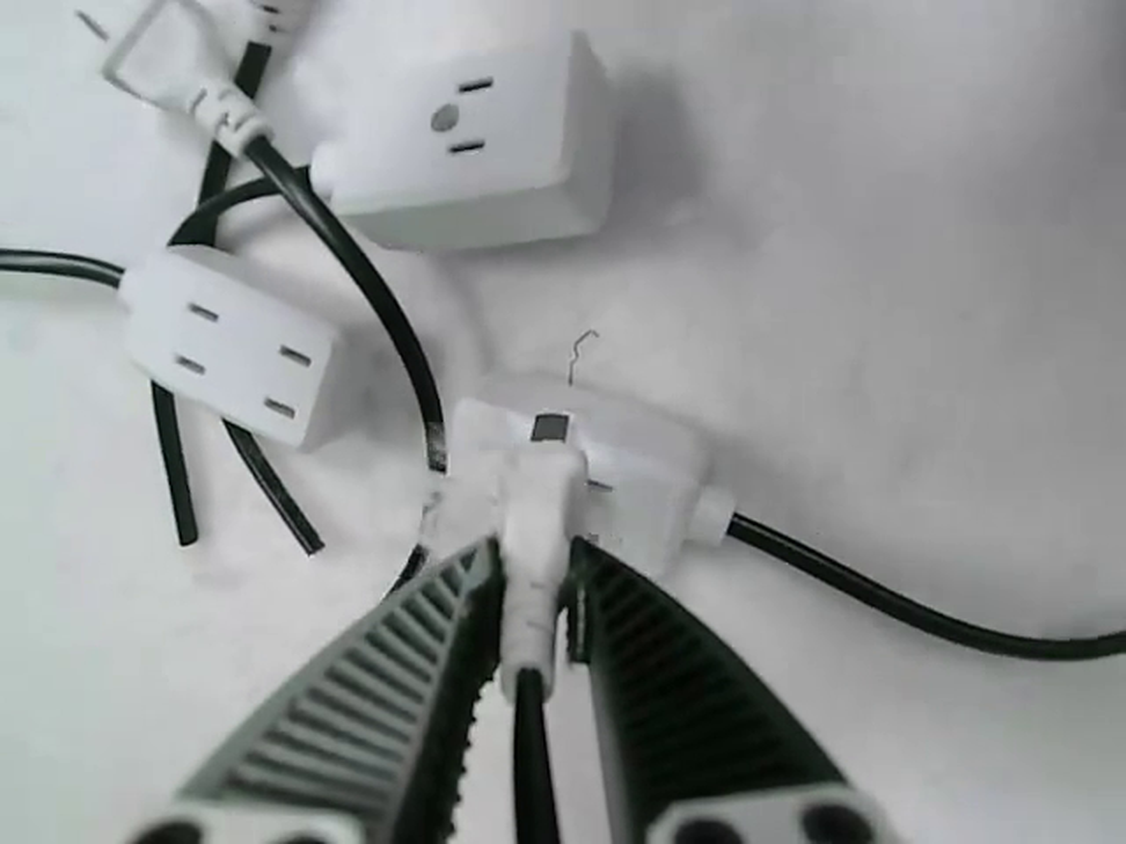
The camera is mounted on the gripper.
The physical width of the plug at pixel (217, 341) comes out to 2.8 cm.
